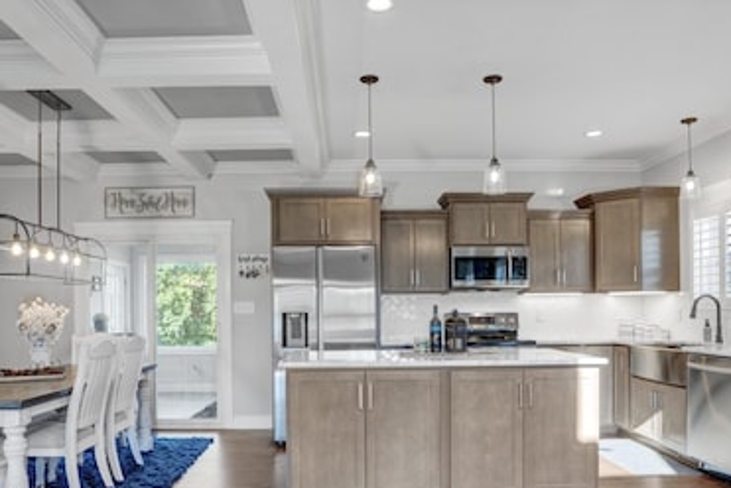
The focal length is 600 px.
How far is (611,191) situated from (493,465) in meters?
3.50

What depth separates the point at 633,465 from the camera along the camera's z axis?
14.7ft

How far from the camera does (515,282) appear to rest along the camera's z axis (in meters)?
5.91

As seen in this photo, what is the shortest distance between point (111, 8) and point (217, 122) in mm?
1839

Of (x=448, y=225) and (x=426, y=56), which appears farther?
(x=448, y=225)

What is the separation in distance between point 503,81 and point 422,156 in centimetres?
194

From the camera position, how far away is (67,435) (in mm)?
3455

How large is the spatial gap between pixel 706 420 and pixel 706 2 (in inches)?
107

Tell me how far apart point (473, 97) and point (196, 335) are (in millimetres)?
4860

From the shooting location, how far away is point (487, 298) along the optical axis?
6.27 m

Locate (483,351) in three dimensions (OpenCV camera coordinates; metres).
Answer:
(0.81, 0.74, 4.08)

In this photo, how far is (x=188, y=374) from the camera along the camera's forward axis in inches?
302

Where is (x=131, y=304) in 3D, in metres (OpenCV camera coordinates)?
(-2.79, 0.73, 7.15)

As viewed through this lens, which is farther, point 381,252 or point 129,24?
point 381,252

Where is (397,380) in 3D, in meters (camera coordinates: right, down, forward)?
(0.18, 0.79, 3.41)

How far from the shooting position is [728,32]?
140 inches

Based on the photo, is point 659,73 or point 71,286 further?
point 71,286

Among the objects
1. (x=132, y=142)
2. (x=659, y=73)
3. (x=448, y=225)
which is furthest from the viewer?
(x=448, y=225)

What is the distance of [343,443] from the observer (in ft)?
11.1

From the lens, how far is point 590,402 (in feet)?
11.2

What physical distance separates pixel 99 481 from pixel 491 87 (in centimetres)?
388

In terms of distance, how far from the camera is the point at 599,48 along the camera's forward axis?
3741 millimetres

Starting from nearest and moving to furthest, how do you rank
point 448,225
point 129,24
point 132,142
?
point 129,24 < point 132,142 < point 448,225
